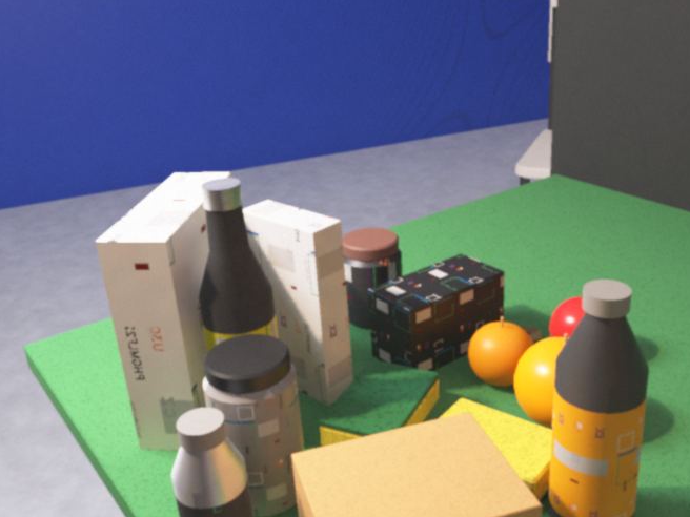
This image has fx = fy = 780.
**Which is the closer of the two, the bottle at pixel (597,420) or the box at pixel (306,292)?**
The bottle

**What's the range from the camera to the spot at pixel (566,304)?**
29.8 inches

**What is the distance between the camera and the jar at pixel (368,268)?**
32.1 inches

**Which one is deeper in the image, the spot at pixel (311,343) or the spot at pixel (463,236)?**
The spot at pixel (463,236)

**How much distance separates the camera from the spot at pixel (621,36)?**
44.0 inches

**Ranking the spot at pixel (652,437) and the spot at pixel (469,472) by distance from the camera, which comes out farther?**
The spot at pixel (652,437)

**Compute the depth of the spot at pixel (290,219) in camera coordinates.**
27.1 inches

